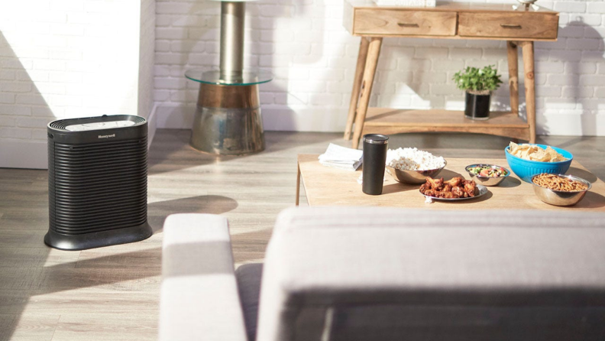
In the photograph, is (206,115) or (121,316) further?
(206,115)

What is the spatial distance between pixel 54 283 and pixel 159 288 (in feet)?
1.20

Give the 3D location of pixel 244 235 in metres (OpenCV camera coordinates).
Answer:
(-0.25, 0.27, 2.85)

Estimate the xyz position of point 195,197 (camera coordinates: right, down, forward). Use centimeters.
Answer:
(-52, 13, 327)

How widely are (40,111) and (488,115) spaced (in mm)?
2649

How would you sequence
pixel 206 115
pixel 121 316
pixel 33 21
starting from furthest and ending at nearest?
pixel 206 115, pixel 33 21, pixel 121 316

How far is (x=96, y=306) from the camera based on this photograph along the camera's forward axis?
2217 mm

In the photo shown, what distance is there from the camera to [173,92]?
14.9ft

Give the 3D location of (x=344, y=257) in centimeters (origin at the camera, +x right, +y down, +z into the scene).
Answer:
(5, 10, 75)

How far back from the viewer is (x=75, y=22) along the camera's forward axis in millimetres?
3412

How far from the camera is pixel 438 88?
4.66 metres

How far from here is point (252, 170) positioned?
3.73m

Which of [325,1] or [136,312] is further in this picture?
[325,1]

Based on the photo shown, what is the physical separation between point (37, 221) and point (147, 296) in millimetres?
877

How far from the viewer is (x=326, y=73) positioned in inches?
181

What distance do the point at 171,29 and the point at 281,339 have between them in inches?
153

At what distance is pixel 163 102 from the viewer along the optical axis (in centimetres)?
457

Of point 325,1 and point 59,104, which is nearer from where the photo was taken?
point 59,104

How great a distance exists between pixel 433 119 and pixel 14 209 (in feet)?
8.12

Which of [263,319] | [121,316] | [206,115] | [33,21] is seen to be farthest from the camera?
[206,115]

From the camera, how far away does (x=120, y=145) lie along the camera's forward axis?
8.46 ft

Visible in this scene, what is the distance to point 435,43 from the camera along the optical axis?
459 centimetres

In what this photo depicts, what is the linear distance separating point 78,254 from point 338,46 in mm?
2501
